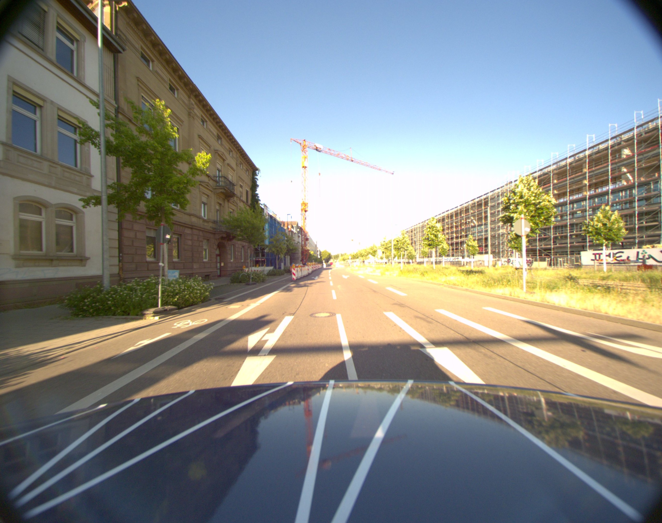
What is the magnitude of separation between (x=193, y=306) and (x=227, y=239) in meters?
16.2

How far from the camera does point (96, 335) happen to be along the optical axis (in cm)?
575

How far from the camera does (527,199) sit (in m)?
10.7

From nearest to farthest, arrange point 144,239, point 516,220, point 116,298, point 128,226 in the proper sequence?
point 116,298 → point 516,220 → point 128,226 → point 144,239

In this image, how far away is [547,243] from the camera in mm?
48194

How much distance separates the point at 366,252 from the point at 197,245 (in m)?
46.9

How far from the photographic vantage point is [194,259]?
17.7 meters

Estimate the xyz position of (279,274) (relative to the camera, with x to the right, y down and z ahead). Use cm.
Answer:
(-662, 129, 2922)

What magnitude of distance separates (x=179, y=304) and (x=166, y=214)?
128 inches

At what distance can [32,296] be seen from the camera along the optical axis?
8187mm

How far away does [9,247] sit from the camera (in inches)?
302

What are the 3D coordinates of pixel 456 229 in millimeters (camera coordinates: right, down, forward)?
(42470, -11920, 79301)

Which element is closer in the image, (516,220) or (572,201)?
(516,220)

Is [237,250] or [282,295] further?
[237,250]

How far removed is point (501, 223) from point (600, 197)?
4566 cm

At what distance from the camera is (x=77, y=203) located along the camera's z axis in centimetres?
809

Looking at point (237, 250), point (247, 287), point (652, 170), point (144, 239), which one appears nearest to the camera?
point (144, 239)

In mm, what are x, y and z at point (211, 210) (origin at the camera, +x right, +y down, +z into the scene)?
(-10736, -4801, 20666)

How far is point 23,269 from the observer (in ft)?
26.2

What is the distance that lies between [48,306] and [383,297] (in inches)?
511

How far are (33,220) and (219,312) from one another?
7.49 meters

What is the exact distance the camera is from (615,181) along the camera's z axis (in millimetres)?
35864

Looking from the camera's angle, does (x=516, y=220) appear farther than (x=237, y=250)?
No
